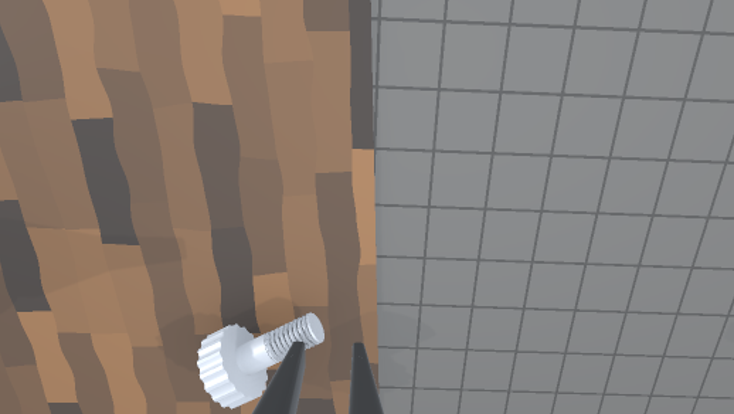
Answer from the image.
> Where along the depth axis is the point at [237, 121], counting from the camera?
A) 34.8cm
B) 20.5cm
B)
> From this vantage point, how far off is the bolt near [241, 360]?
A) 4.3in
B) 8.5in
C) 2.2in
B)
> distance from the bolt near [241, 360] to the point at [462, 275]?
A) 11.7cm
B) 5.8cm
A)
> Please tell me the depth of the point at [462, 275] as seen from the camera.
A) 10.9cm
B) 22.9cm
B)
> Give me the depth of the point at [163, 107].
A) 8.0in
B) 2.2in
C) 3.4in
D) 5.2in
A)
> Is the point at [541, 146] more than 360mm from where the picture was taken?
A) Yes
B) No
B)
